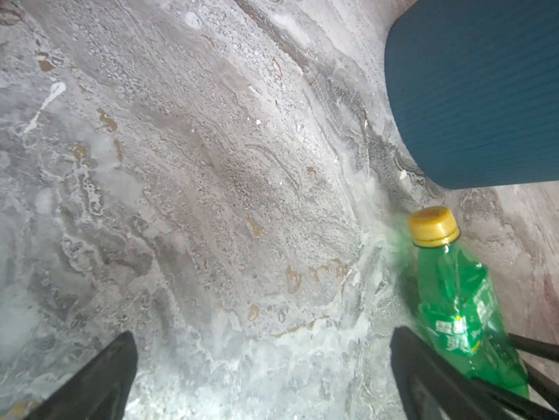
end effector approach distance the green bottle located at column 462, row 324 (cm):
6
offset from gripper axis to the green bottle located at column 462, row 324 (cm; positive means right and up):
(14, -7)
